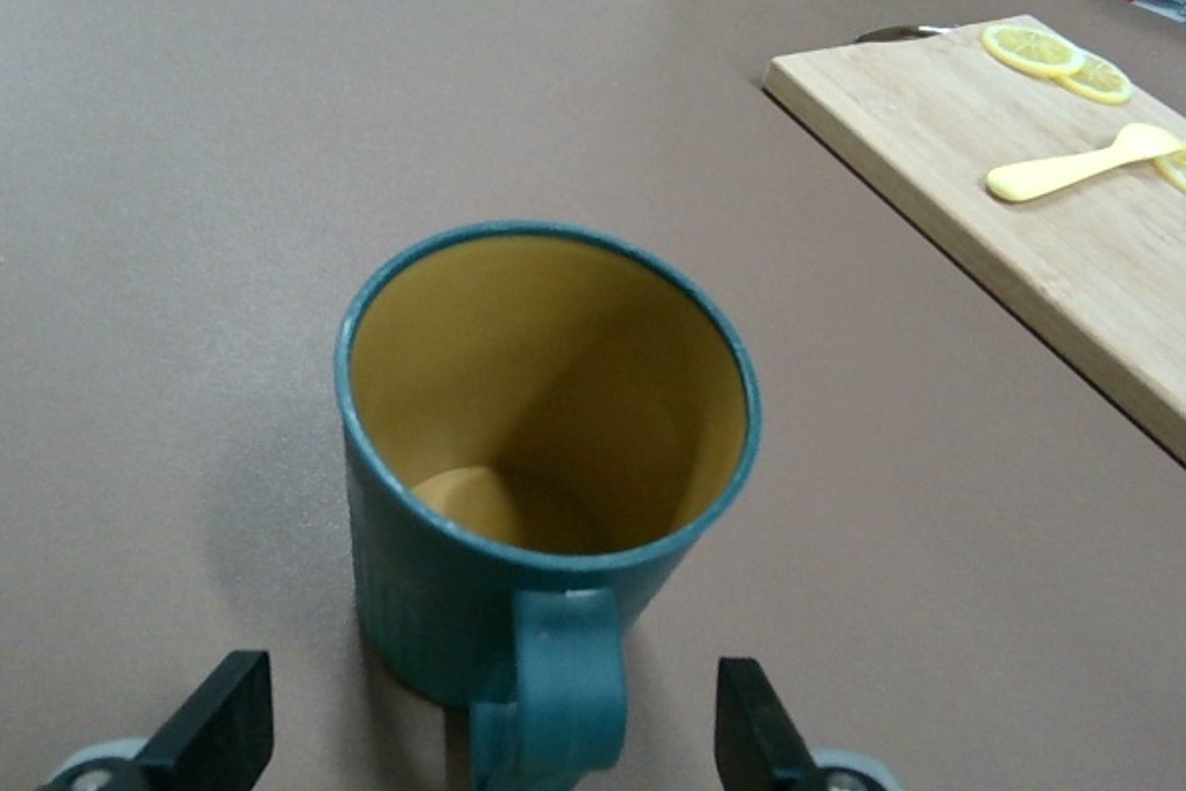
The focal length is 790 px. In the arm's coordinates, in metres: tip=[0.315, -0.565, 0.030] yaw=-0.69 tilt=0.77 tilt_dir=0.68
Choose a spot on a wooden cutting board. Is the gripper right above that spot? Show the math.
Wooden cutting board: at (923, 114)
Where the gripper would land: (495, 701)
Offset right in the picture ≈ 0.220 m
Offset up in the picture ≈ 0.314 m
Picture right, in the arm's axes = (cos(yaw), sin(yaw)) = (cos(-0.69), sin(-0.69)) = (0.771, -0.637)
Picture up, in the arm's axes = (-sin(yaw), cos(yaw)) = (0.637, 0.771)
Move = offset right * picture right + offset up * picture up = 0.220 * (0.771, -0.637) + 0.314 * (0.637, 0.771) = (0.370, 0.102) m
New position = tip + move = (0.315, -0.565) + (0.370, 0.102) = (0.685, -0.463) m
Length of the move = sqrt(0.370^2 + 0.102^2) = 0.384 m
Lined up (within 0.02 m)? 0.384 >= 0.02, so no
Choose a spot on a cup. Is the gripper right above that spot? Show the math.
Cup: at (549, 397)
Where the gripper would land: (495, 701)
Offset right in the picture ≈ 0.014 m
Offset up in the picture ≈ 0.083 m
Picture right, in the arm's axes = (cos(yaw), sin(yaw)) = (cos(-0.69), sin(-0.69)) = (0.771, -0.637)
Picture up, in the arm's axes = (-sin(yaw), cos(yaw)) = (0.637, 0.771)
Move = offset right * picture right + offset up * picture up = 0.014 * (0.771, -0.637) + 0.083 * (0.637, 0.771) = (0.064, 0.055) m
New position = tip + move = (0.315, -0.565) + (0.064, 0.055) = (0.379, -0.510) m
Length of the move = sqrt(0.064^2 + 0.055^2) = 0.084 m
Lined up (within 0.02 m)? 0.084 >= 0.02, so no
